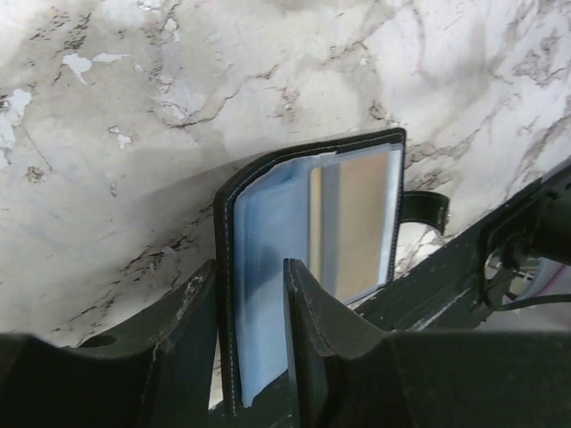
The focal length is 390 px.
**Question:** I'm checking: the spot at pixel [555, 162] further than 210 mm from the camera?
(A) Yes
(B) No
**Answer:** A

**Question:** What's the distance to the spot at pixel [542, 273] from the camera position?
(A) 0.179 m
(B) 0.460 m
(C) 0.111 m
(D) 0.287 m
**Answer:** B

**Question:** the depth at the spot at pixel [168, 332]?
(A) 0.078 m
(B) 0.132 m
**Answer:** A

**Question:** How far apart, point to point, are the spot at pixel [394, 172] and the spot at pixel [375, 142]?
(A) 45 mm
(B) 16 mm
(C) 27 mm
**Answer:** C

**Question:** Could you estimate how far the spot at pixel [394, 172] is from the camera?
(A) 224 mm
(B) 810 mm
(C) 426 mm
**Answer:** A

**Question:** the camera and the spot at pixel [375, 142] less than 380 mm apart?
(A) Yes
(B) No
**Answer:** A

